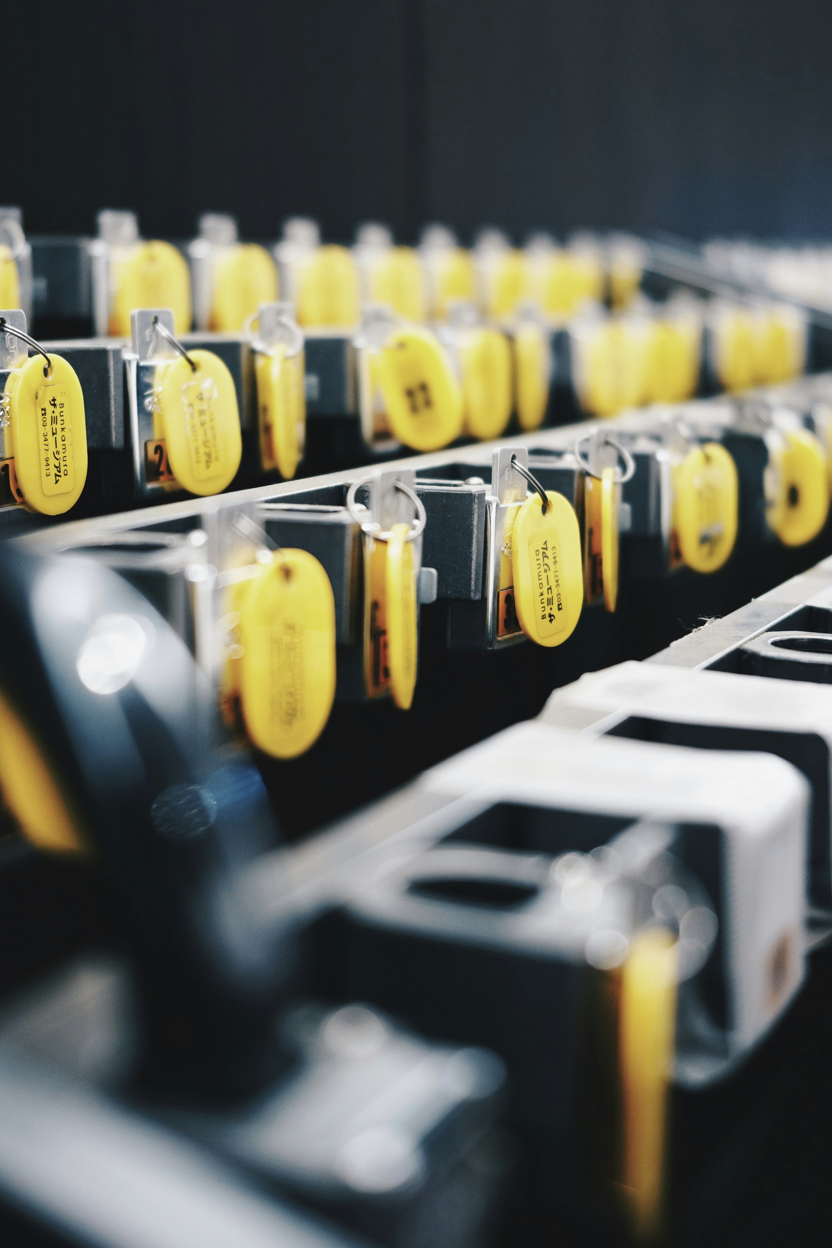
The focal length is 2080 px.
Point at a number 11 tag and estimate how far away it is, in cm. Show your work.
Position in the image: (546, 569)
Edges: (546, 491), (549, 645)
Span in pixels = sqrt((549 - 546)**2 + (645 - 491)**2) = 154 px
True span ~ 5.2 cm
Distance from the camera = focal length * true span / span in pixels = 2080 * 5.2 / 154 = 70.2 cm
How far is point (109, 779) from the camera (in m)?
0.40
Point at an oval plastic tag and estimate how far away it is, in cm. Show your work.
Position in the image: (288, 653)
Edges: (283, 758), (293, 551)
Span in pixels = sqrt((293 - 283)**2 + (758 - 551)**2) = 207 px
True span ~ 5.7 cm
Distance from the camera = focal length * true span / span in pixels = 2080 * 5.7 / 207 = 57.3 cm
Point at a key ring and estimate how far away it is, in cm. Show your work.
Position in the image: (373, 524)
Edges: (347, 502), (427, 522)
Span in pixels = sqrt((427 - 347)**2 + (522 - 502)**2) = 82 px
True span ~ 2.6 cm
Distance from the camera = focal length * true span / span in pixels = 2080 * 2.6 / 82 = 66.0 cm
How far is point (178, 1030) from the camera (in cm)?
41.2
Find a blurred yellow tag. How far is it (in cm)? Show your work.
Position in the image: (646, 1072)
Edges: (639, 1239), (651, 927)
Span in pixels = sqrt((651 - 639)**2 + (1239 - 927)**2) = 312 px
True span ~ 6.5 cm
Distance from the camera = focal length * true span / span in pixels = 2080 * 6.5 / 312 = 43.3 cm
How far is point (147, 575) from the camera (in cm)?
57.5
